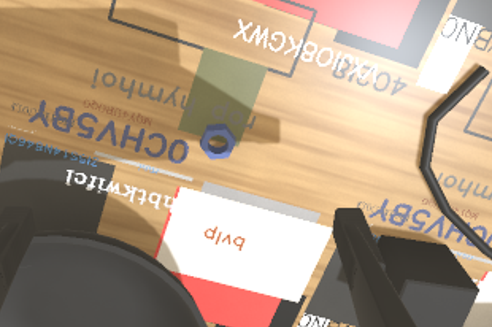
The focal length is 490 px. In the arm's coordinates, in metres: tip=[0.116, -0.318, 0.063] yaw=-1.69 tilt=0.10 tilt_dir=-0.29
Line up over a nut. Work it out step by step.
Nut: pixel (213, 150)
Where the gripper would land: (189, 154)
Gap right in the image ≈ 0.011 m
Gap up in the image ≈ 0.004 m
Image right, in the arm's axes = (cos(yaw), sin(yaw)) = (cos(-1.69), sin(-1.69)) = (-0.119, -0.993)
Image up, in the arm's axes = (-sin(yaw), cos(yaw)) = (0.993, -0.119)
Move = gap right × image right + gap up × image up = 0.011 × (-0.119, -0.993) + 0.004 × (0.993, -0.119) = (0.003, -0.011) m
Target = tip + move = (0.116, -0.318) + (0.003, -0.011) = (0.119, -0.329) m
Length of the move = √(0.003² + (-0.011)²) = 0.011 m
Lined up before moving (within 0.02 m)? 0.011 < 0.02, so yes
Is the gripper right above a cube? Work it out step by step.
Cube: pixel (429, 286)
Where the gripper would land: (189, 154)
Gap right in the image ≈ 0.097 m
Gap up in the image ≈ -0.044 m
Image right, in the arm's axes = (cos(yaw), sin(yaw)) = (cos(-1.69), sin(-1.69)) = (-0.119, -0.993)
Image up, in the arm's axes = (-sin(yaw), cos(yaw)) = (0.993, -0.119)
Move = gap right × image right + gap up × image up = 0.097 × (-0.119, -0.993) + (-0.044) × (0.993, -0.119) = (-0.055, -0.091) m
Target = tip + move = (0.116, -0.318) + (-0.055, -0.091) = (0.061, -0.409) m
Length of the move = √((-0.055)² + (-0.091)²) = 0.106 m
Lined up (within 0.02 m)? 0.106 ≥ 0.02, so no
